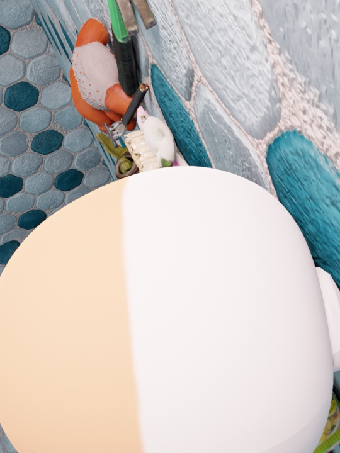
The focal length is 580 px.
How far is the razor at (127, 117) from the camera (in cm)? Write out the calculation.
Edge pixels: (145, 83), (112, 143)
Real span across the line of sight ≈ 9.7 cm
Span in the image = √((145 − 112)² + (143 − 83)²) = 68 px
Distance from the camera = focal length × real span / span in the image = 580 × 9.7 / 68 = 82.7 cm
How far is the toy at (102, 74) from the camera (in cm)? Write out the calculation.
Edge pixels: (83, 24), (120, 120)
Real span across the line of sight ≈ 16.1 cm
Span in the image = √((120 − 83)² + (120 − 24)²) = 103 px
Distance from the camera = focal length × real span / span in the image = 580 × 16.1 / 103 = 90.7 cm
